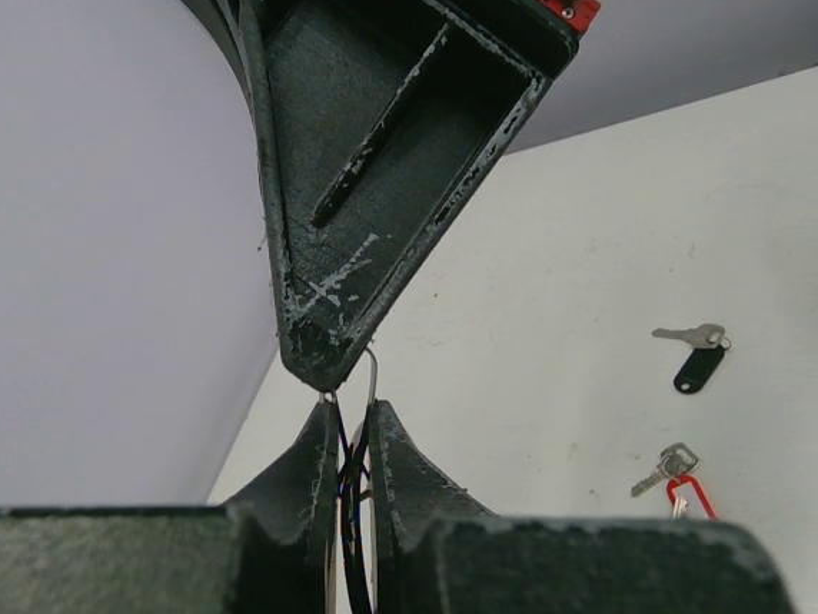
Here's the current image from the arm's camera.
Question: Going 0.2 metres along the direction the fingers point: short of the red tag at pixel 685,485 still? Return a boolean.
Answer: false

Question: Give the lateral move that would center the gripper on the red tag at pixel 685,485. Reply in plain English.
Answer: In the left-right direction, the red tag at pixel 685,485 is displaced from the claw by 0.228 metres to the right.

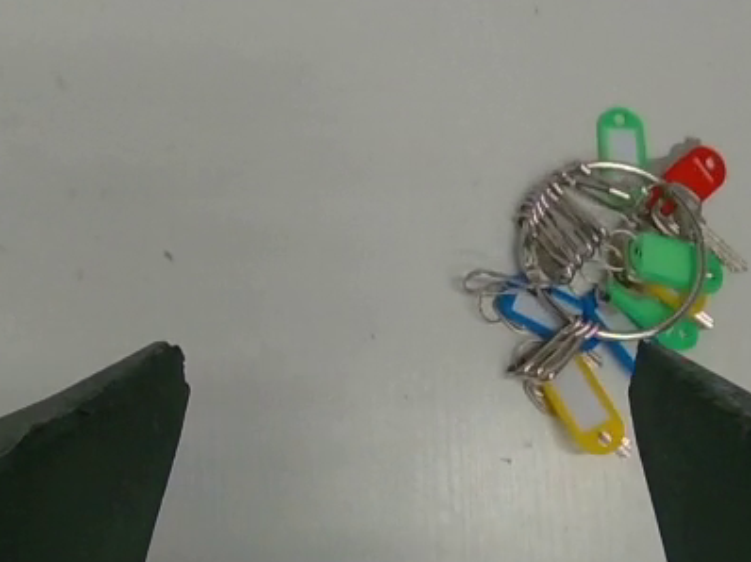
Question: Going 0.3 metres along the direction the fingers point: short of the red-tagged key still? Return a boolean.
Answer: false

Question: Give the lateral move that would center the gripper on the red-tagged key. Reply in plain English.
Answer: In the left-right direction, the red-tagged key is displaced from the claw by 0.133 metres to the right.

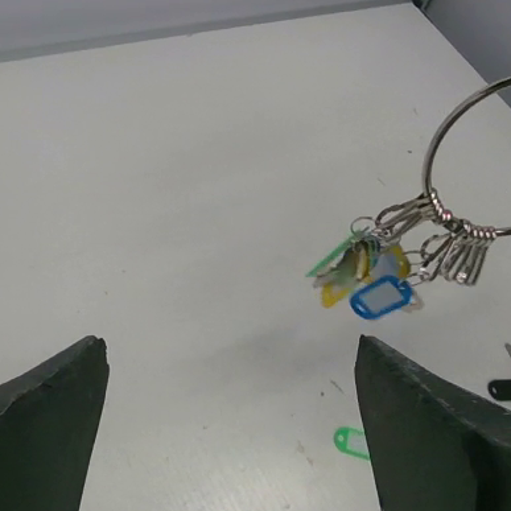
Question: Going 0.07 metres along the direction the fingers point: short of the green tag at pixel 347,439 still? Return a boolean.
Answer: true

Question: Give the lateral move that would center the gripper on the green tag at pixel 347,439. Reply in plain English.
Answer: In the left-right direction, the green tag at pixel 347,439 is displaced from the claw by 0.098 metres to the right.

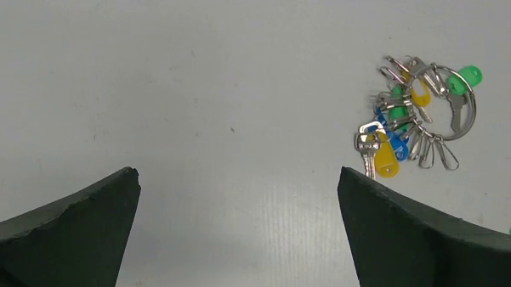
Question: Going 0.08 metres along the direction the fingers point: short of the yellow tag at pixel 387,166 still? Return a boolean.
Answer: true

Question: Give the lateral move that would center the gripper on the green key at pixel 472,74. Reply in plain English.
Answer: In the left-right direction, the green key at pixel 472,74 is displaced from the claw by 0.259 metres to the right.

